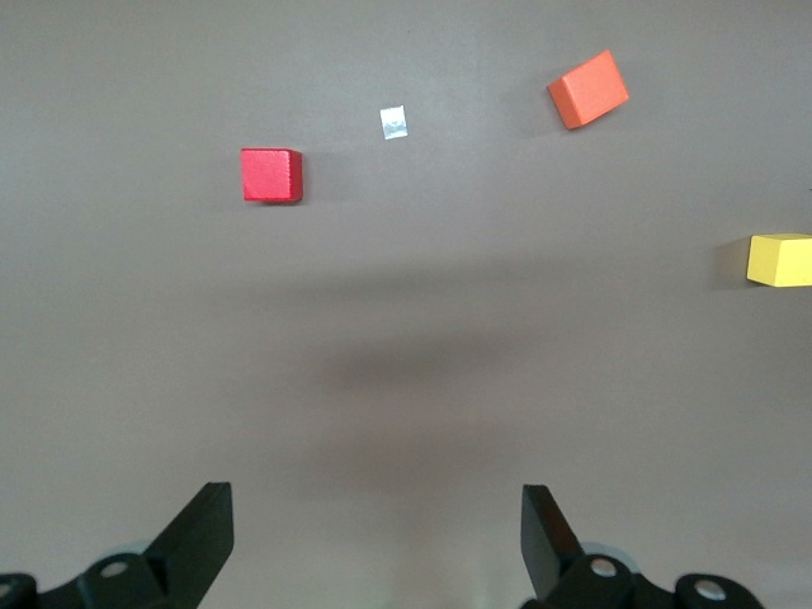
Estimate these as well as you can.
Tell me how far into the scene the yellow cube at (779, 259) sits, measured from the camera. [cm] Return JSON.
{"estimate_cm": 50.5}
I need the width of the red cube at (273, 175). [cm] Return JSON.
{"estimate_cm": 6.0}
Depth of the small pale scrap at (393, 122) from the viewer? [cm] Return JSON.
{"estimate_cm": 50.9}
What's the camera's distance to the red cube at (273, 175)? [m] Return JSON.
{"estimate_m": 0.478}
